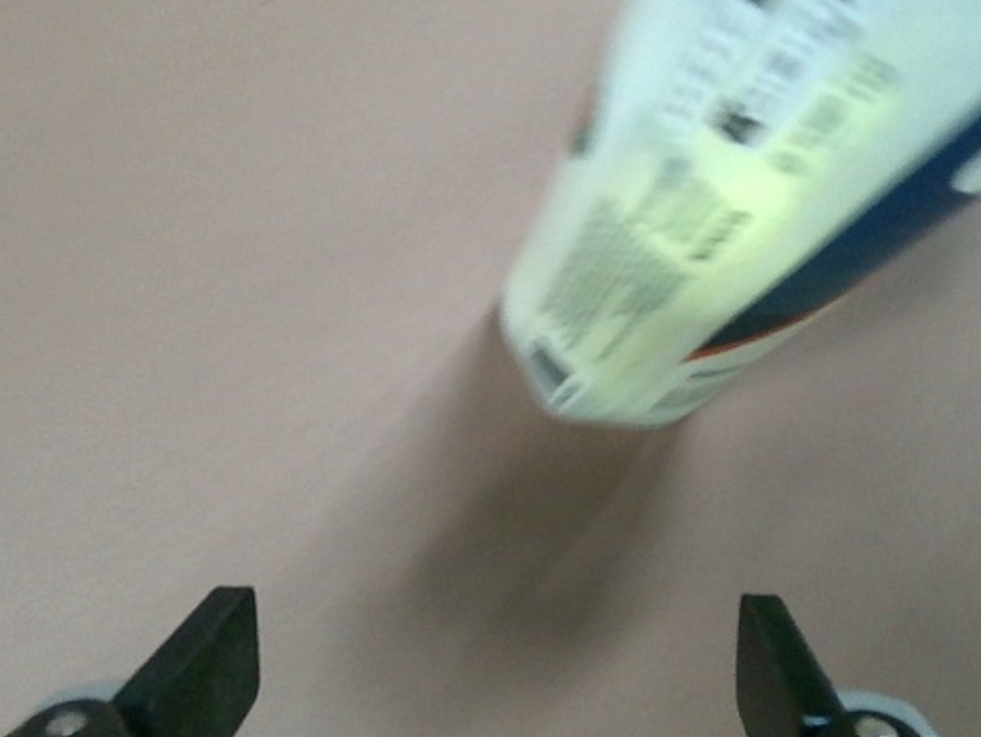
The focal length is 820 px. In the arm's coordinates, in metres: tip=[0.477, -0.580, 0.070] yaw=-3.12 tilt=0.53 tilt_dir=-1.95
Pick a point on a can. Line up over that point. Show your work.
Can: at (838, 131)
Going straight down, the gripper lands at: (457, 650)
Error right in the image ~ 0.036 m
Error up in the image ~ 0.067 m
Image right, in the arm's axes = (cos(yaw), sin(yaw)) = (cos(-3.12), sin(-3.12)) = (-1.000, -0.022)
Image up, in the arm's axes = (-sin(yaw), cos(yaw)) = (0.022, -1.000)
Move = error right * image right + error up * image up = 0.036 * (-1.000, -0.022) + 0.067 * (0.022, -1.000) = (-0.035, -0.068) m
Target = tip + move = (0.477, -0.580) + (-0.035, -0.068) = (0.442, -0.648) m
Length of the move = sqrt((-0.035)**2 + (-0.068)**2) = 0.076 m
Lined up to begin with (within 0.02 m)? 0.076 >= 0.02, so no
